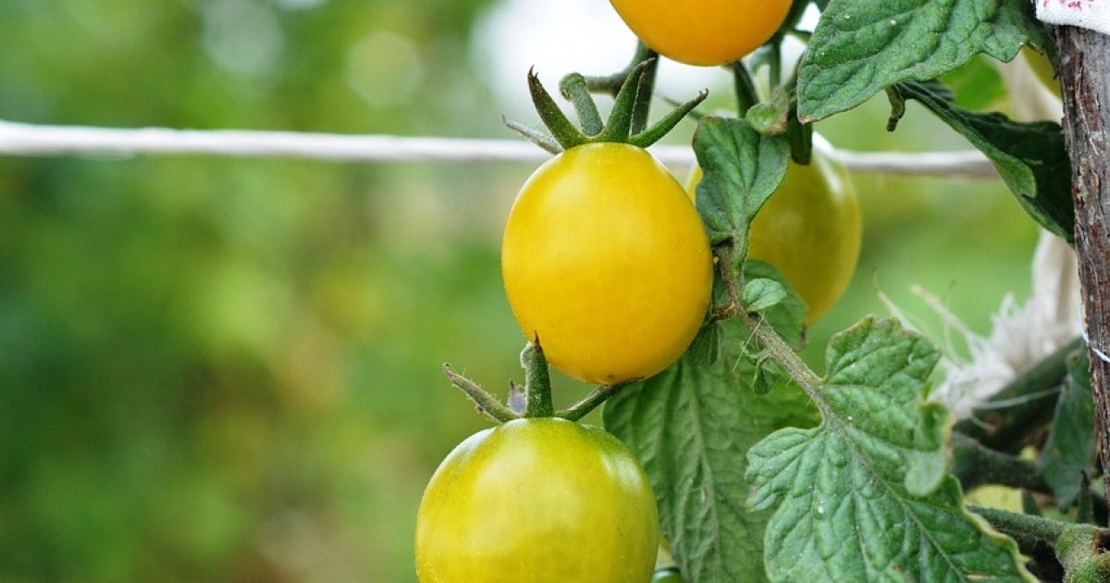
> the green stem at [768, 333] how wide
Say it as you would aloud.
three millimetres
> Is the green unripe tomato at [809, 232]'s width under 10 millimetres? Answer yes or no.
no
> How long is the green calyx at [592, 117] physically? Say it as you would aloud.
twenty-nine millimetres
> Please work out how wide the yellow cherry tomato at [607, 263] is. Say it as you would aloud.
twenty-nine millimetres
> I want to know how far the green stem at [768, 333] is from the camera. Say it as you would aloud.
two hundred forty millimetres
